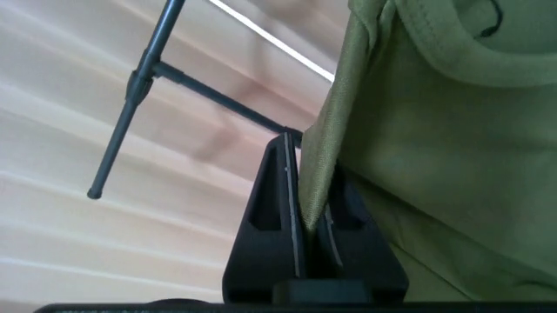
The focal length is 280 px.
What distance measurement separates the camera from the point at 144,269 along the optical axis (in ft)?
3.38

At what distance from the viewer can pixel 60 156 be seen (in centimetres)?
75.3

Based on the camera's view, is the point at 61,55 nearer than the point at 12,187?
Yes

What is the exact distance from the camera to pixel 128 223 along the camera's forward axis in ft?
2.98

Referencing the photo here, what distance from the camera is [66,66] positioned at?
63.0 cm

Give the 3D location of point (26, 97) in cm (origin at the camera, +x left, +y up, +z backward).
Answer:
(55.3, 12.9, -62.0)

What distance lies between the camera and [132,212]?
2.906ft

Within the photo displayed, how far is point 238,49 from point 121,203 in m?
0.57

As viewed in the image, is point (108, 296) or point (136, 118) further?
point (108, 296)

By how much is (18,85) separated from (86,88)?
0.405 feet

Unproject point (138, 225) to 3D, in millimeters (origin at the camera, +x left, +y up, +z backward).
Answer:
(451, -227, -922)

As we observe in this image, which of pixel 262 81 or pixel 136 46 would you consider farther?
pixel 262 81

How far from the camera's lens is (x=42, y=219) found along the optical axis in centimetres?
83.1

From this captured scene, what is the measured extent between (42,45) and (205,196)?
1.861 ft

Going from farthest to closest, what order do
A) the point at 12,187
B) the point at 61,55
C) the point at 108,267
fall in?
the point at 108,267 → the point at 12,187 → the point at 61,55

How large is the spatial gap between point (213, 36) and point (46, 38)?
342mm

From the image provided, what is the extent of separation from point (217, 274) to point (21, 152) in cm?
76.2

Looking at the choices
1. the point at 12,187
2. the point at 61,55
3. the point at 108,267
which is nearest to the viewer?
the point at 61,55

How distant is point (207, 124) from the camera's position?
32.09 inches

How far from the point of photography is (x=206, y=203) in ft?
3.10

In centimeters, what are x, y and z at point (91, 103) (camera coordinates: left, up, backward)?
(43.7, 12.4, -66.5)

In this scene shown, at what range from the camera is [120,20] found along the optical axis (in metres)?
0.61

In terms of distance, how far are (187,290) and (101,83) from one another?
0.87m
